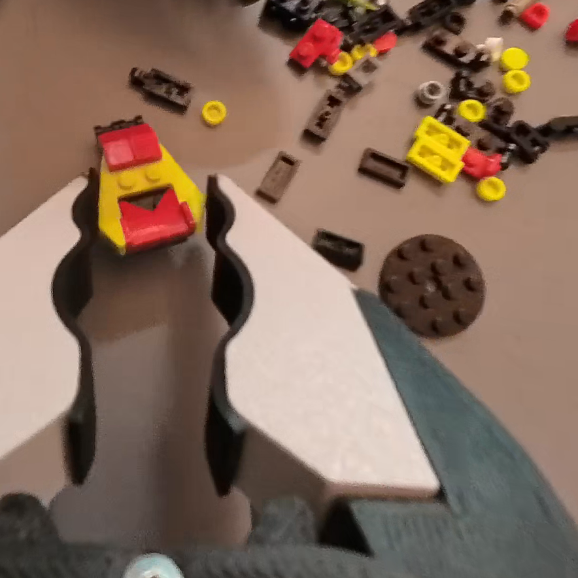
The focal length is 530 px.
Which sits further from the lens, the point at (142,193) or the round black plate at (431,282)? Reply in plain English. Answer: Farther: the round black plate at (431,282)
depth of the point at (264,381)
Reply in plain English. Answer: Roughly 79 mm.
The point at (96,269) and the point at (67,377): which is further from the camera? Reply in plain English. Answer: the point at (96,269)
